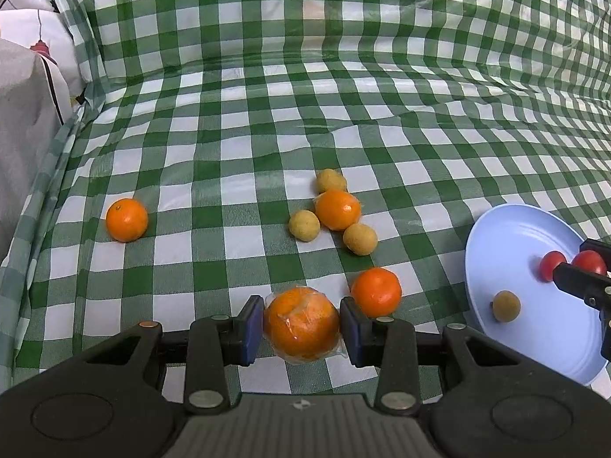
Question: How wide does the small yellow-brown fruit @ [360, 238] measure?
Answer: 2.9 centimeters

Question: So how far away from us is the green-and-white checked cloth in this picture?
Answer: 50.4 centimeters

